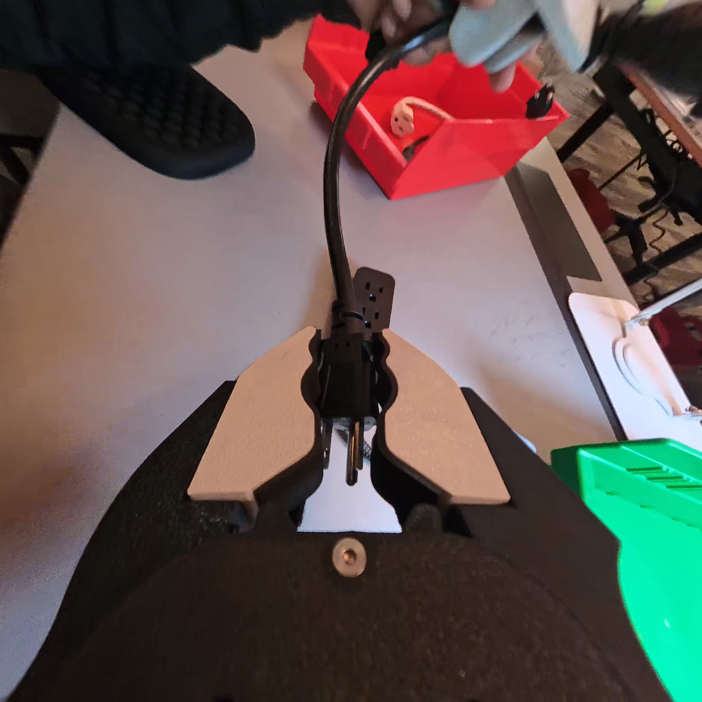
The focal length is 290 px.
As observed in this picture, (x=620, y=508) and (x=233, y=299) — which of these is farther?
(x=620, y=508)

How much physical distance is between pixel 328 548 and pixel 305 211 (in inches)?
12.58

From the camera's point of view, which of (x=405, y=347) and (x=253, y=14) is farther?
(x=253, y=14)

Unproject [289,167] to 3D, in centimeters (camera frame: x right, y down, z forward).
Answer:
(-6.8, -20.4, 32.7)

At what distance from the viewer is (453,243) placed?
37.7 centimetres

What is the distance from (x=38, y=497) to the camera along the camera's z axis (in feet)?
0.523

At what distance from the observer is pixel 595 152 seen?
2.973 meters

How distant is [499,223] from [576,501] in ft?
1.520

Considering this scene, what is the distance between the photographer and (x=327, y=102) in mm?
362

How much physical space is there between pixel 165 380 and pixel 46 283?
10.3 cm

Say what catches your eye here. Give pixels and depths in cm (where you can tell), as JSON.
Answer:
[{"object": "black plug", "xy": [537, 106], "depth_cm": 33.7}, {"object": "green bin", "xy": [645, 513], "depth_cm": 30.2}, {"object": "red bin", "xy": [456, 167], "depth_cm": 36.8}, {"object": "black power strip", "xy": [376, 296], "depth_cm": 26.4}, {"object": "black power cord", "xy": [332, 197]}, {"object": "beige connector", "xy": [402, 121], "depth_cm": 40.4}]

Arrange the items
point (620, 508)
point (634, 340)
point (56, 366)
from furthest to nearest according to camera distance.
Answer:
point (634, 340)
point (620, 508)
point (56, 366)

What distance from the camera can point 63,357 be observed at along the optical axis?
0.188 metres

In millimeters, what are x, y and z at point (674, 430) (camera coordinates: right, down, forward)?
(409, 100, 372)

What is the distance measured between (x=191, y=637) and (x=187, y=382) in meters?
0.191

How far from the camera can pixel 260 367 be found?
10.2 cm

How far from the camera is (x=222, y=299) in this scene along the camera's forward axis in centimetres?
24.0

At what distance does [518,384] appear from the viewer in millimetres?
317
